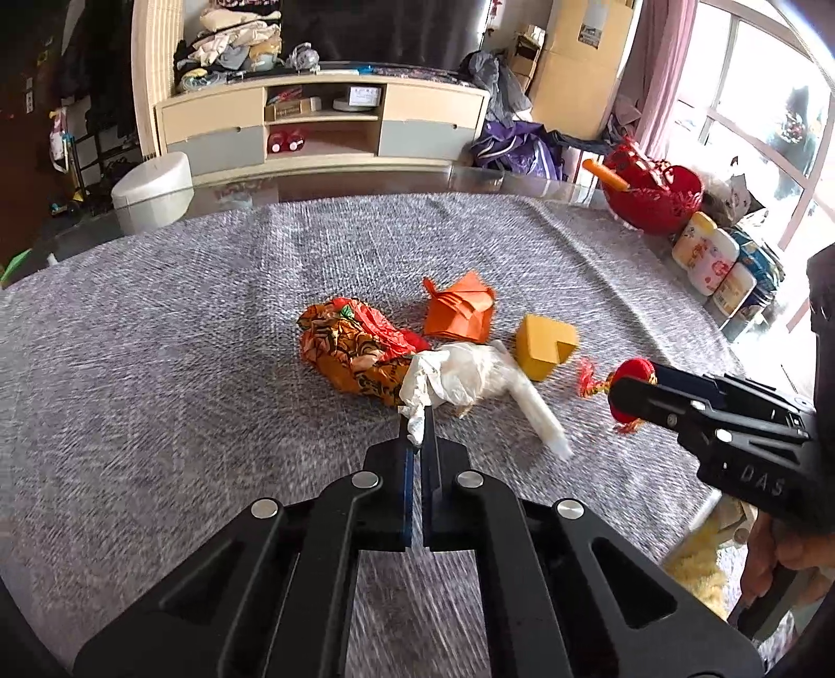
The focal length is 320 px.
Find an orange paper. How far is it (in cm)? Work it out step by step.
Position in the image: (459, 312)
Edges: (428, 308), (493, 306)
Apparent size = sqrt((493 - 428)^2 + (308 - 306)^2) = 65 px
Actual size ≈ 4.3 cm
Distance from the camera = focal length * actual size / apparent size = 320 * 4.3 / 65 = 21.2 cm
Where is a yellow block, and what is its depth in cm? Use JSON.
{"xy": [546, 342], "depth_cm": 19.1}
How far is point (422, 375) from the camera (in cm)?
13.0
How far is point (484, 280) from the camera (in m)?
0.256
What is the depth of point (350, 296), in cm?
22.0
